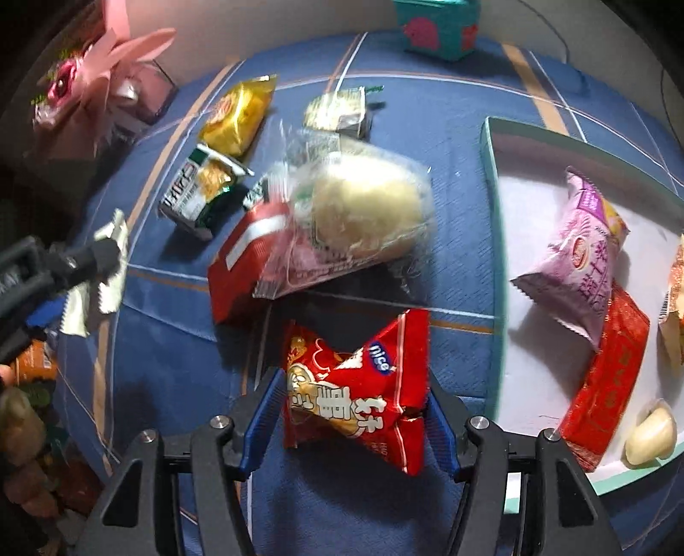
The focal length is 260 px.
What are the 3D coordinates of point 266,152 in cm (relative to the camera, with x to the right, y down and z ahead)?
(-6.9, -12.8, 19.5)

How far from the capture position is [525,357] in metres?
0.121

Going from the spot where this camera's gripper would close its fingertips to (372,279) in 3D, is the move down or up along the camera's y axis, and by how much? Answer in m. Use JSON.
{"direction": "up", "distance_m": 0.049}

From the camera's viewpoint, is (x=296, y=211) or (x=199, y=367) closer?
(x=296, y=211)

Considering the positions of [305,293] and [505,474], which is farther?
[305,293]

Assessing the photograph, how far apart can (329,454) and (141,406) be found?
7.32 inches

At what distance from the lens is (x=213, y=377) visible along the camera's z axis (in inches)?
6.42

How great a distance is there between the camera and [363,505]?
4.89 inches

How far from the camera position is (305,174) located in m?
0.100

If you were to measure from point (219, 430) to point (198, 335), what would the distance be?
127 mm

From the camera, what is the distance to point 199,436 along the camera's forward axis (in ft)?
0.209

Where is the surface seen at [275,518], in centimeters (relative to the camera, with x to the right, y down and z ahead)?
(-4.9, 15.3, 13.2)

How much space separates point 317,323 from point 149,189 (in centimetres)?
28.6

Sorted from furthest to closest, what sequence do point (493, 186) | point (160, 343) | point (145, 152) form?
point (145, 152), point (160, 343), point (493, 186)

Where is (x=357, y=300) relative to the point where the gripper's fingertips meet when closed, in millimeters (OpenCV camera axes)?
(5, -37, 22)

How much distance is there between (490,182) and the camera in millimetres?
132

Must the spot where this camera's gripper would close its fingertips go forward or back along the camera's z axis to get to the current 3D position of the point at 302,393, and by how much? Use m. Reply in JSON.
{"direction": "back", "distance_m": 0.021}

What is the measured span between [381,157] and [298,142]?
0.038 metres

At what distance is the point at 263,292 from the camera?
0.351 feet

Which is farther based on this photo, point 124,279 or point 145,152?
point 145,152

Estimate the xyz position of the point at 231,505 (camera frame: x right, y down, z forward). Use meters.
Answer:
(-0.027, 0.048, 0.043)

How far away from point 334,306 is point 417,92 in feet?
0.672

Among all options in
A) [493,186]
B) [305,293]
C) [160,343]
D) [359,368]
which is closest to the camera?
[359,368]

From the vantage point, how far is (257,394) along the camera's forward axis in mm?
89

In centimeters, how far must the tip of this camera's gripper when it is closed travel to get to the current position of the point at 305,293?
5.7

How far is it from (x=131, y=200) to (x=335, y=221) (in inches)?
13.15

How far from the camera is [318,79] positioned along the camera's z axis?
206 mm
